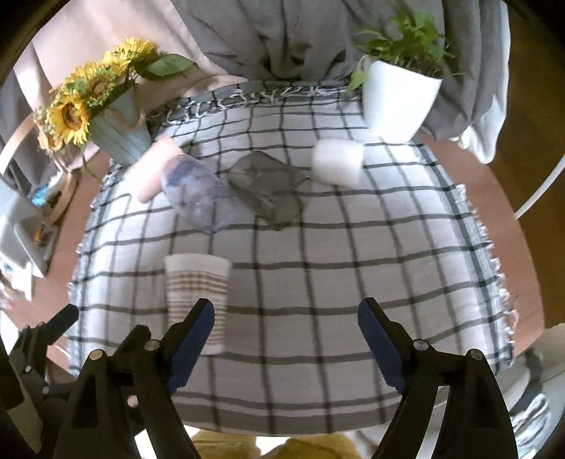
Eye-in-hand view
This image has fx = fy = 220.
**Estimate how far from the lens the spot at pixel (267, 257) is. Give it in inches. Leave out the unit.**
10.0

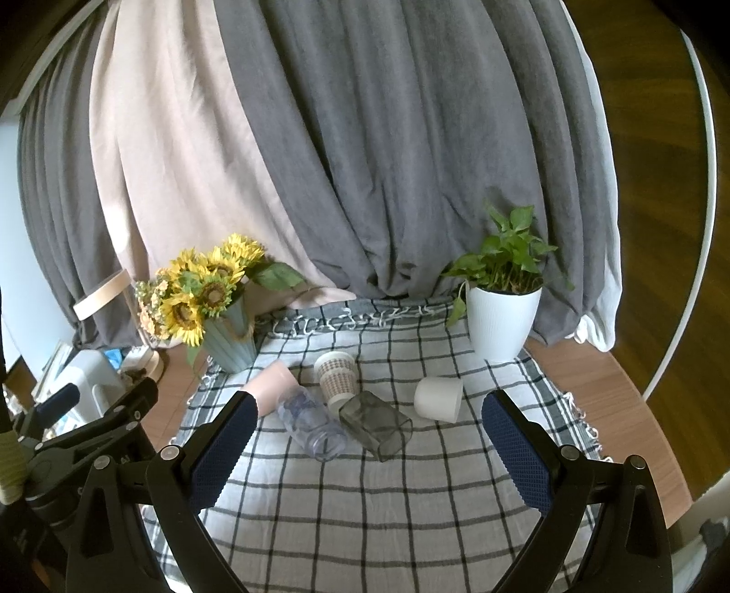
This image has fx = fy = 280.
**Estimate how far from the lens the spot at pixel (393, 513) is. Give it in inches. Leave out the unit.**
11.3

